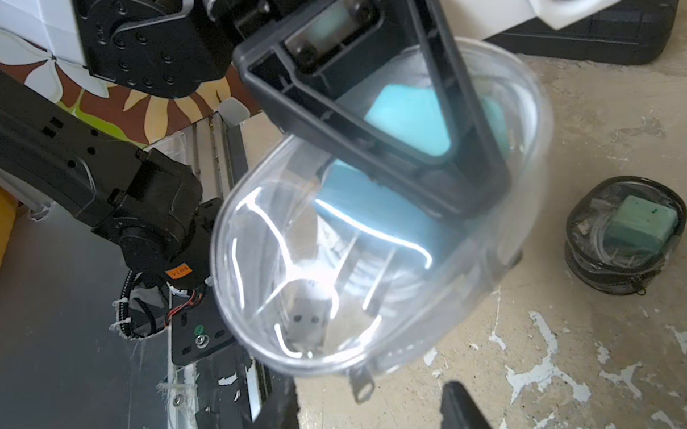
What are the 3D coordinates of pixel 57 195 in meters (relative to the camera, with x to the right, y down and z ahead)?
(-0.231, -0.016, 0.325)

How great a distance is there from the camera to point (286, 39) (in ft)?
0.354

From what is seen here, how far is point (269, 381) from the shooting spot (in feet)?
1.250

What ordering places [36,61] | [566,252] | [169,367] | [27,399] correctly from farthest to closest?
[36,61] > [27,399] > [169,367] > [566,252]

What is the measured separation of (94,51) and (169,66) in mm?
40

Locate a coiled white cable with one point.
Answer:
[354,274]

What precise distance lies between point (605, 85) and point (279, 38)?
1.659 ft

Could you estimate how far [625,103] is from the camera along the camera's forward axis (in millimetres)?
432

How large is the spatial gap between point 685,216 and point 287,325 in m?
0.366

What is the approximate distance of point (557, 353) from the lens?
0.314 m

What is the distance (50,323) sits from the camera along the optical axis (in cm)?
49.4

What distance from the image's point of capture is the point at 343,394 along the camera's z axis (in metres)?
0.350

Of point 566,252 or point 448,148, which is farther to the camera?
point 566,252

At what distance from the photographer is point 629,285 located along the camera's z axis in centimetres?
31.4

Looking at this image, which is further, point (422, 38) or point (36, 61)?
point (36, 61)

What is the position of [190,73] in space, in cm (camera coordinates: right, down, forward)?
(-8.1, -7.1, 20.5)

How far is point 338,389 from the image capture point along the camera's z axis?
35.3 centimetres

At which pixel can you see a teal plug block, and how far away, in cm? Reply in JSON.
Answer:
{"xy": [408, 125], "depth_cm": 9.7}

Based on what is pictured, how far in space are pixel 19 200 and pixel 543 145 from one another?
80.6 cm

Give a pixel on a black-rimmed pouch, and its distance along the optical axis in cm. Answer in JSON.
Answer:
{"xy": [625, 230], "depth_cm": 32.3}
